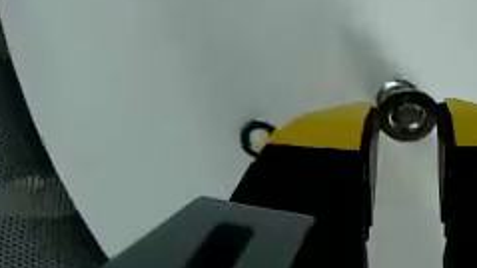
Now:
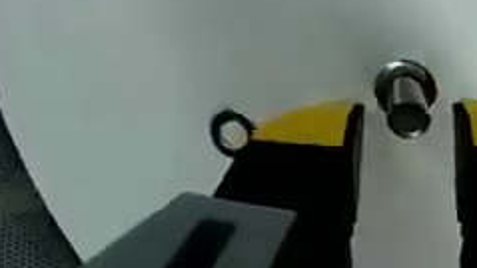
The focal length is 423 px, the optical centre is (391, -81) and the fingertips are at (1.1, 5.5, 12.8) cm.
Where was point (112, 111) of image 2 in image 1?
[143, 120]
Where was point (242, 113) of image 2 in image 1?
[266, 122]
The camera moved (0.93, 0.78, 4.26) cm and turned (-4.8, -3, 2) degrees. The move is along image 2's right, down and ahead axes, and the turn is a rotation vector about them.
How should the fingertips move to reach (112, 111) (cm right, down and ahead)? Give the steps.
Same point in image 1: (143, 120)
Lens distortion: too large to triangulate
Depth ~ 13.4 cm
Right of the camera ~ -11.6 cm
Down from the camera ~ 8.0 cm
From the fingertips = (right, down, depth) - fingertips = (-11.6, 8.0, 13.4) - (1.1, 5.5, 12.8) = (-12.7, 2.5, 0.6) cm
Between the fingers? no
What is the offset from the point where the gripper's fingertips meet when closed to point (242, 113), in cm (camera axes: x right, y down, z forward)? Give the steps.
Same point in image 1: (266, 122)
Lens distortion: large, but it has little effect on this depth
Without the rotation = (266, 122) rotated by (4.8, 3, -2) degrees = (300, 81)
Parallax in x = 300 - 242 = 58 px
Pixels from centre = 300 - 391 = -91 px
Depth = (focal length * move right - pixels from centre * move ahead) / parallax = (423 * 0.93 - (-91) * 4.26) / 58 = (393.39 - (-387.66)) / 58 = 781.05 / 58 = 13.5 cm
Right of the camera ~ -5.4 cm
Down from the camera ~ 7.0 cm
From the fingertips = (right, down, depth) - fingertips = (-5.4, 7.0, 13.5) - (1.1, 5.5, 12.8) = (-6.5, 1.5, 0.7) cm
Between the fingers? no
